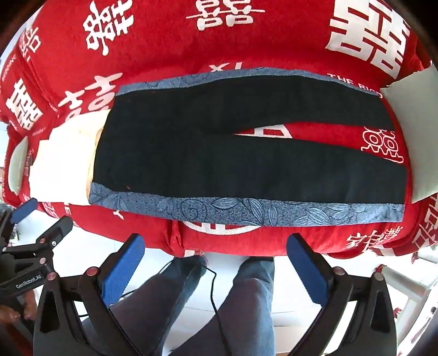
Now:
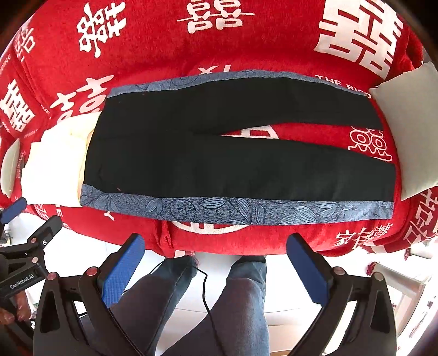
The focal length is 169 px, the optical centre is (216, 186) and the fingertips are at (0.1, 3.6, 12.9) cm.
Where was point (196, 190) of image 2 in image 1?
[206, 190]
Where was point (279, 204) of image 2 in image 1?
[292, 206]
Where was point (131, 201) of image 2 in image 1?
[141, 200]
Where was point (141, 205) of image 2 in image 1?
[151, 204]
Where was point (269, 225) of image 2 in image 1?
[282, 226]
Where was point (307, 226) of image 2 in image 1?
[318, 228]
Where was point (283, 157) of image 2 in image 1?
[293, 157]
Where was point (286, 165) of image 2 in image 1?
[298, 166]
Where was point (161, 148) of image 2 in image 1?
[171, 146]
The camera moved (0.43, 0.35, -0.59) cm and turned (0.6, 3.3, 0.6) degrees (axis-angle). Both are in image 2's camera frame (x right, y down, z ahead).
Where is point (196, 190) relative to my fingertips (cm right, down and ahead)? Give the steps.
Same point in image 1: (206, 190)
Lens distortion: small
With the camera's turn undone = (206, 190) rotated by (-0.6, -3.3, -0.6) degrees = (196, 192)
Shift in y = 192 - 190 = 2 px, too small to triangulate
Estimated depth ~ 31.4 cm
Right of the camera = (x - centre x) * depth / focal length = (196 - 216) * 31.4 / 169 = -3.7 cm
Down from the camera = (y - centre y) * depth / focal length = (190 - 186) * 31.4 / 169 = 0.7 cm
Offset = (right, down, depth) - fingertips = (-3.7, 0.7, 31.4) - (0.1, 3.6, 12.9) = (-3.8, -2.9, 18.5) cm
Between the fingers? no
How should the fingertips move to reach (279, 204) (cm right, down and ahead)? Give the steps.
Same point in image 1: (292, 206)
Lens distortion: small
With the camera's turn undone = (292, 206) rotated by (-0.6, -3.3, -0.6) degrees = (281, 207)
Shift in y = 207 - 204 = 3 px, too small to triangulate
Estimated depth ~ 29.8 cm
Right of the camera ~ 11.9 cm
Down from the camera ~ 3.4 cm
Offset = (right, down, depth) - fingertips = (11.9, 3.4, 29.8) - (0.1, 3.6, 12.9) = (11.8, -0.2, 16.9) cm
Between the fingers? no
